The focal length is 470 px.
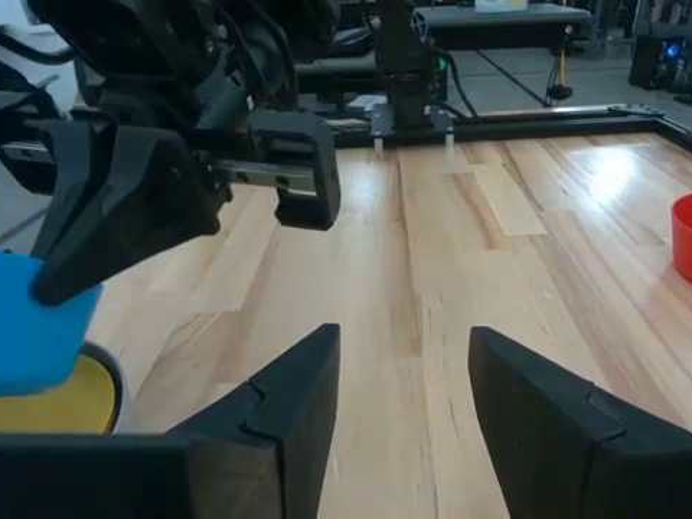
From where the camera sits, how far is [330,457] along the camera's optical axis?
0.253 metres

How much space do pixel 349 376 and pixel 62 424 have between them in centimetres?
15.7

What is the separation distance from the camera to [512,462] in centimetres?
8.1

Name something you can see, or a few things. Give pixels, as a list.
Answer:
- yellow bowl (46, 400)

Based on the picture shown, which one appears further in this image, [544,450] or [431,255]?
[431,255]

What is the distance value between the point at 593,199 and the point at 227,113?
432 millimetres

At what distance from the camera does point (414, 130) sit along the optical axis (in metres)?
0.708

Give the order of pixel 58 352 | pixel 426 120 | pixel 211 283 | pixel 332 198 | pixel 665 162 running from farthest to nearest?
1. pixel 426 120
2. pixel 665 162
3. pixel 211 283
4. pixel 332 198
5. pixel 58 352

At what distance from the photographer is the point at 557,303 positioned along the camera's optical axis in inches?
13.66

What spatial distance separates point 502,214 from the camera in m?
0.485

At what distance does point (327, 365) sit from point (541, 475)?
0.130 feet

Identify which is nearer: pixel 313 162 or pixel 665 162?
pixel 313 162

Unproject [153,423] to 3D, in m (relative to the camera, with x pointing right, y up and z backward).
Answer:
(-0.116, -0.099, -0.287)

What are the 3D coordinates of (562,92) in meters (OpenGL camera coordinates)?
(0.578, 0.443, -1.209)

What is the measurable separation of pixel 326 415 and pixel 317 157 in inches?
5.08

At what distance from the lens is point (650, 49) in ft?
12.836

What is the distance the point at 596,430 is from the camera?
0.193ft

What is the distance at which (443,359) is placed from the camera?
309mm
